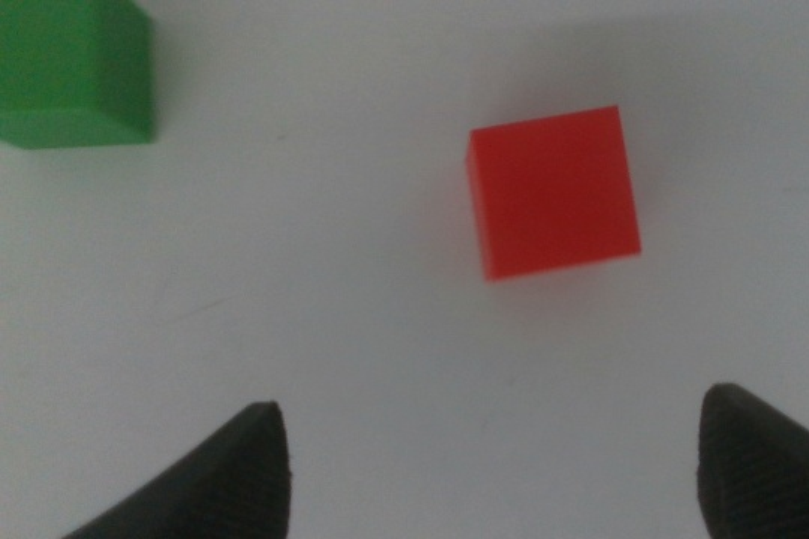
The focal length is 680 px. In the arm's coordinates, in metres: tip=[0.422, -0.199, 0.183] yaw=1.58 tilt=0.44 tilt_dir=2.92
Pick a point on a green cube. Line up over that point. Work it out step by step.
Green cube: pixel (75, 42)
Spot straight below the gripper: (452, 371)
Offset right in the image ≈ -0.122 m
Offset up in the image ≈ 0.115 m
Image right, in the arm's axes = (cos(yaw), sin(yaw)) = (cos(1.58), sin(1.58)) = (-0.009, 1.000)
Image up, in the arm's axes = (-sin(yaw), cos(yaw)) = (-1.000, -0.009)
Move = offset right · image right + offset up · image up = -0.122 · (-0.009, 1.000) + 0.115 · (-1.000, -0.009) = (-0.114, -0.123) m
Target = tip + move = (0.422, -0.199) + (-0.114, -0.123) = (0.308, -0.322) m
Distance to move = √((-0.114)² + (-0.123)²) = 0.168 m
Lined up before moving (within 0.02 m)? 0.168 ≥ 0.02, so no
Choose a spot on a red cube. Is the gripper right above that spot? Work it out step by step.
Red cube: pixel (555, 204)
Spot straight below the gripper: (452, 371)
Offset right in the image ≈ 0.033 m
Offset up in the image ≈ 0.058 m
Image right, in the arm's axes = (cos(yaw), sin(yaw)) = (cos(1.58), sin(1.58)) = (-0.009, 1.000)
Image up, in the arm's axes = (-sin(yaw), cos(yaw)) = (-1.000, -0.009)
Move = offset right · image right + offset up · image up = 0.033 · (-0.009, 1.000) + 0.058 · (-1.000, -0.009) = (-0.058, 0.032) m
Target = tip + move = (0.422, -0.199) + (-0.058, 0.032) = (0.364, -0.167) m
Distance to move = √((-0.058)² + 0.032²) = 0.066 m
Lined up (within 0.02 m)? 0.066 ≥ 0.02, so no
